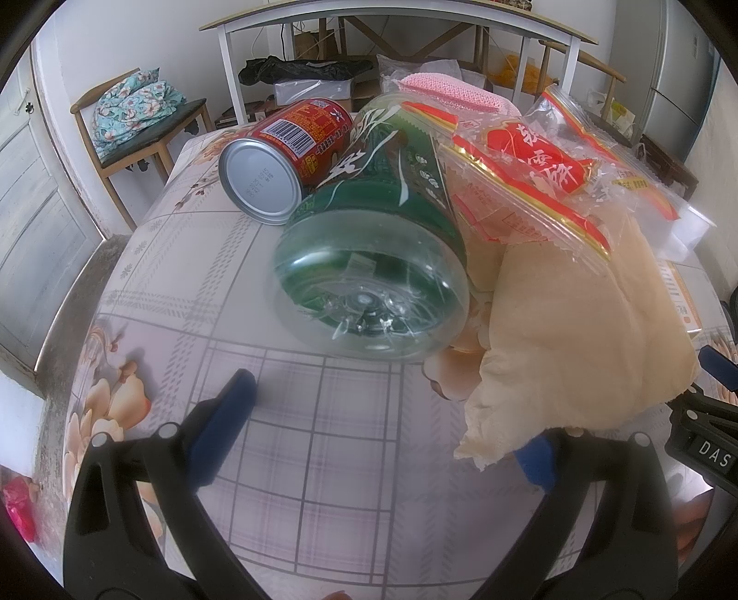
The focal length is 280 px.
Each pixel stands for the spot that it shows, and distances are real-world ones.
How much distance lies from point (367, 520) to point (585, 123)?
0.26 meters

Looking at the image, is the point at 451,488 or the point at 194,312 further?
the point at 194,312

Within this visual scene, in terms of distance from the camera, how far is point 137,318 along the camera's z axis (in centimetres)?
13.6

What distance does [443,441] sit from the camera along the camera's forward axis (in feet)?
0.34

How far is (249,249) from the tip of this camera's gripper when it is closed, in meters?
0.11

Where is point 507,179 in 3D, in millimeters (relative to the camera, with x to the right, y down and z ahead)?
(59, -50, 106)

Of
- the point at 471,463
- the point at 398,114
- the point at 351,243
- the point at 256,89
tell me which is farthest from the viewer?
the point at 256,89

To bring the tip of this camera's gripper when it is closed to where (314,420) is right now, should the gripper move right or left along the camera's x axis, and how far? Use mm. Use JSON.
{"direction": "left", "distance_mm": 24}

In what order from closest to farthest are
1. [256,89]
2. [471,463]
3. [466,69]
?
[471,463] → [466,69] → [256,89]

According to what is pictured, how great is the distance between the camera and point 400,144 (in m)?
0.12

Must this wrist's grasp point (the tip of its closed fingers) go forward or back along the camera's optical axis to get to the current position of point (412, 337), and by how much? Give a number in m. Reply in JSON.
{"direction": "back", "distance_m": 0.030}

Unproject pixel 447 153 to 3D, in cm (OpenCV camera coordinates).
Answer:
(3.6, -6.7, 12.0)

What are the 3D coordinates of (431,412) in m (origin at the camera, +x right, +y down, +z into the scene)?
(0.025, 0.050, 0.111)

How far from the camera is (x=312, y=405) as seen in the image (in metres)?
0.11

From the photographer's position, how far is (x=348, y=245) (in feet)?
0.25

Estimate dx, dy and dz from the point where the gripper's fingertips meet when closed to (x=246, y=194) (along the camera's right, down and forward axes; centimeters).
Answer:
(-8.1, -10.0, 3.4)

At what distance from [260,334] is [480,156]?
0.446ft

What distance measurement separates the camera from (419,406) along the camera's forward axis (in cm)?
11.2

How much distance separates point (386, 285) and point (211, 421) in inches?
2.75

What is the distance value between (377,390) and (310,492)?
0.174 feet

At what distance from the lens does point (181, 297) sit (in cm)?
14.5

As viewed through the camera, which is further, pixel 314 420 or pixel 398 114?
pixel 398 114

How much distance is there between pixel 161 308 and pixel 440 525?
0.612ft

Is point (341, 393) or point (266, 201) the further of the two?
point (266, 201)

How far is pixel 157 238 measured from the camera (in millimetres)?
179

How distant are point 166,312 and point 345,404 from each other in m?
0.12

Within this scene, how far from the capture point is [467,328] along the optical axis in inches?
5.27
